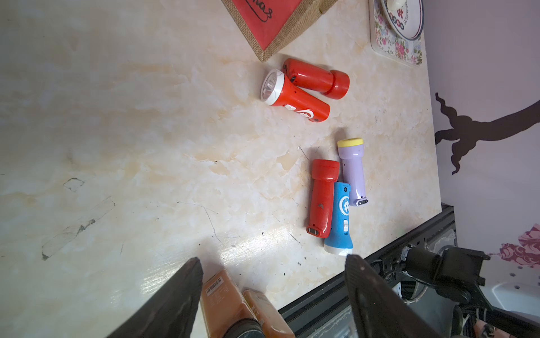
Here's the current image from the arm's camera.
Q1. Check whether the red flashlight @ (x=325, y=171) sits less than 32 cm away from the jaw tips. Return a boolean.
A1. True

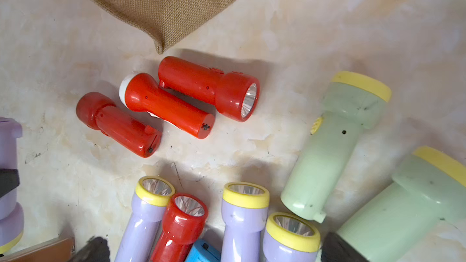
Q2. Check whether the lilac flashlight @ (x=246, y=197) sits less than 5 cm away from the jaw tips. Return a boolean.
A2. False

